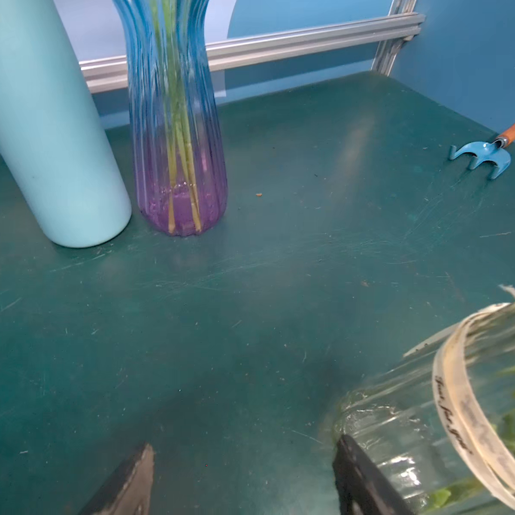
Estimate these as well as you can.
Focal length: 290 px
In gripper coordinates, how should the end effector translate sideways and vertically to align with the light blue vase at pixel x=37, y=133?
6.3 in to the left, 3.1 in up
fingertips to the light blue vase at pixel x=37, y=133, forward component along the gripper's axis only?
7.1 in
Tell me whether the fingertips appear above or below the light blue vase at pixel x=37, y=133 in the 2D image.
below
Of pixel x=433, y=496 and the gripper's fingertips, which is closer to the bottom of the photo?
pixel x=433, y=496
